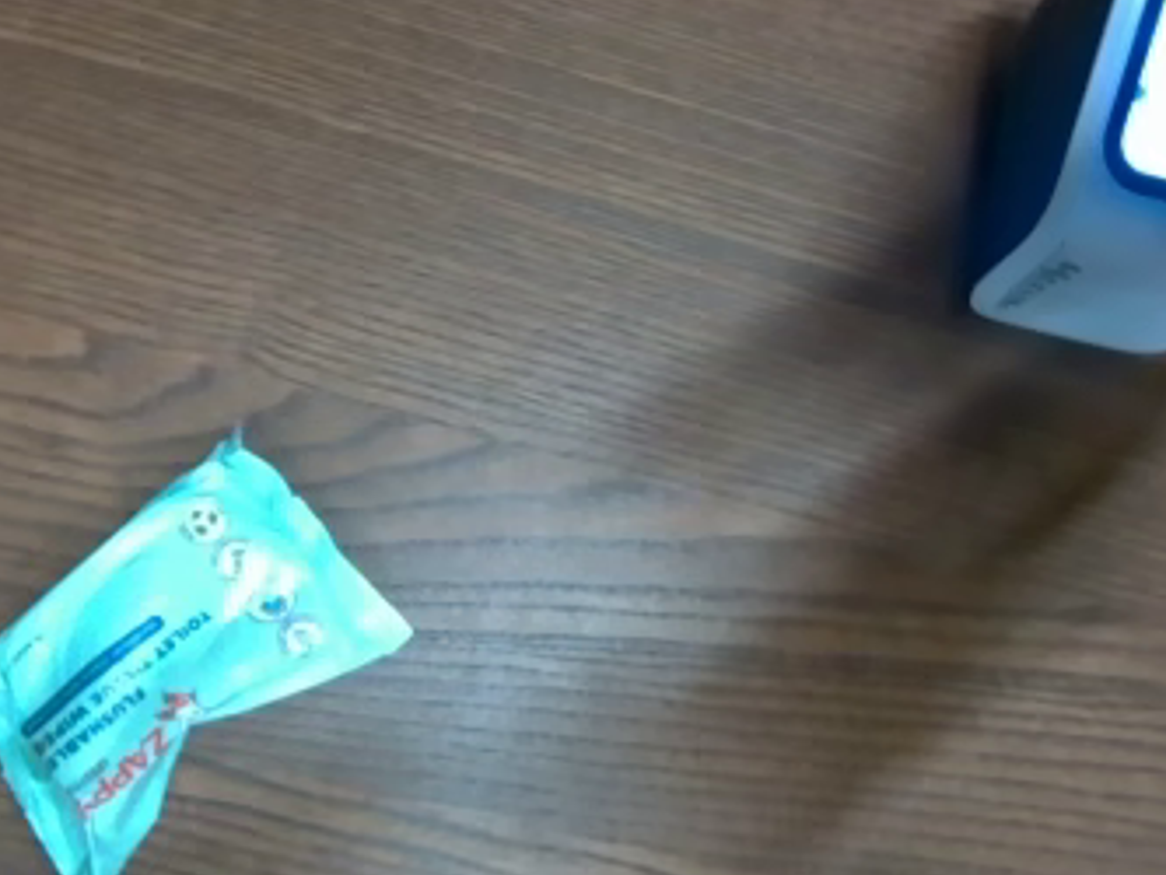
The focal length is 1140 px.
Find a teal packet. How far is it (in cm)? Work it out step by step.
Location: (215, 610)
Edge pixels: (14, 796), (324, 533)
Size in the image = √((324 - 14)² + (796 - 533)²) = 407 px
Physical size ≈ 11.8 cm
Distance from the camera = focal length · physical size / size in the image = 1140 · 11.8 / 407 = 33.1 cm
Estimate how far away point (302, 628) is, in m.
0.334
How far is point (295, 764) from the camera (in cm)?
35.4
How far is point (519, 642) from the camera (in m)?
0.369
